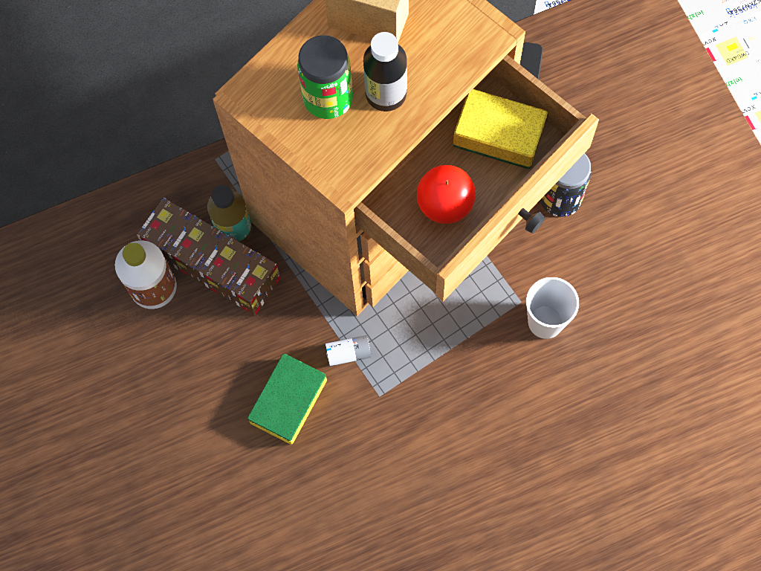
Operator: Need the closer of the battery at (348,350) and the jar at (325,76) to the camera.
Robot: The jar is in front.
Operator: Is distance camera to the box at (211,256) smaller than 3m? True or false?
Robot: True
Operator: Estimate the distance that separates the point at (139,305) and the jar at (325,76).
Robot: They're about 0.61m apart.
Operator: For this image, determine the depth of the bottle at (230,213).
Robot: Its depth is about 1.84m.
